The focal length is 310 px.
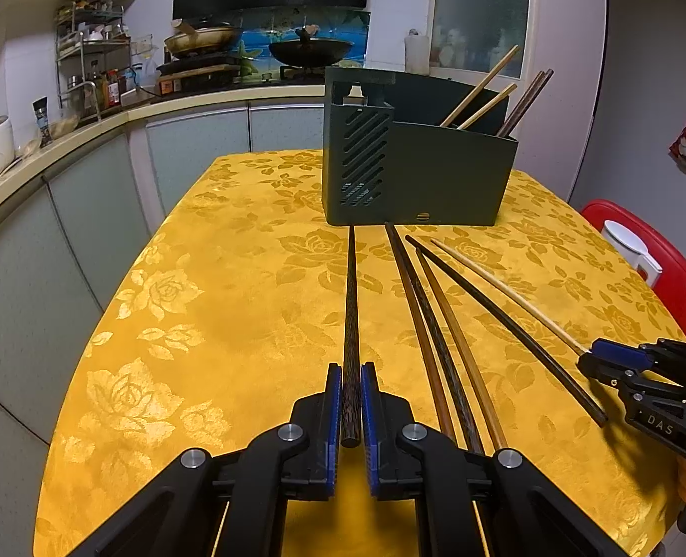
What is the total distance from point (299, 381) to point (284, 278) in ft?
0.324

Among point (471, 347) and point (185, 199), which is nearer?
point (471, 347)

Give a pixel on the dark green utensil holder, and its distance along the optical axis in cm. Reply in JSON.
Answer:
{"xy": [447, 177], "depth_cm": 29.9}

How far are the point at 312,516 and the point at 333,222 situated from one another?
0.267 m

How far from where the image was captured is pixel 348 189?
0.969 ft

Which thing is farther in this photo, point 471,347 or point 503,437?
point 471,347

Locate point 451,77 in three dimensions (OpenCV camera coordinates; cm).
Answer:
(43.5, -83.0, 100.8)

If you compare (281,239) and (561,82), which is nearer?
(281,239)

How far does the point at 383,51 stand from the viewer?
1.185 m

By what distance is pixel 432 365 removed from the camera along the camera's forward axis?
184 millimetres

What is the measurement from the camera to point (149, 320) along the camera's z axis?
0.203 m

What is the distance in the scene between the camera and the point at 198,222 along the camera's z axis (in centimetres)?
32.0

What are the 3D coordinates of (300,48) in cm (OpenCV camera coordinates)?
(-14.6, -79.5, 83.3)

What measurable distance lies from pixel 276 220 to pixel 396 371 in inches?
8.39

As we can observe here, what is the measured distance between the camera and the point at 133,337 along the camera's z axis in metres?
0.189

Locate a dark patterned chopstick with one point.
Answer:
(351, 307)

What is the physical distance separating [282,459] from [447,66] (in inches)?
56.69

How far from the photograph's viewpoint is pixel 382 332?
0.684 ft

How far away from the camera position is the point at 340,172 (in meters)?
0.283
